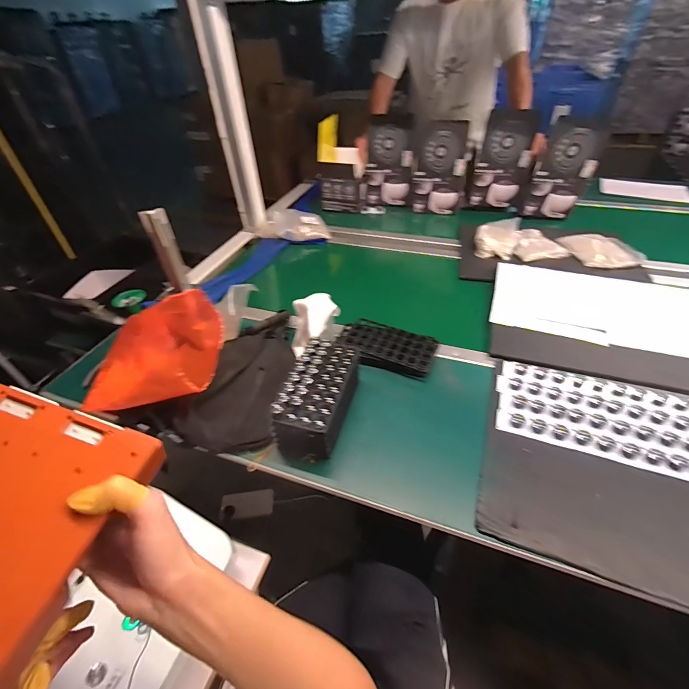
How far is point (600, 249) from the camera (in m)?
0.993
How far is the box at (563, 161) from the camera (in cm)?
113.1
